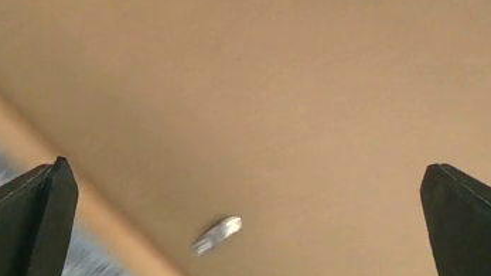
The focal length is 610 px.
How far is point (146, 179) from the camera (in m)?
0.285
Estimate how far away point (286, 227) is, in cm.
29.1
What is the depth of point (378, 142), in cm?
29.9
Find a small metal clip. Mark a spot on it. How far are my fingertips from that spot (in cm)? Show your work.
Where the fingertips would meet: pixel (248, 171), depth ≈ 14.9 cm
Small metal clip: pixel (222, 230), depth ≈ 28.6 cm
Forward = object depth − fingertip depth = 28.6 − 14.9 = 13.7 cm
Right of the fingertips ≈ -1.4 cm
Down from the fingertips ≈ 4.5 cm
Total distance = √(forward² + right² + down²) = √(13.7² + (-1.4)² + 4.5²) = 14.5 cm
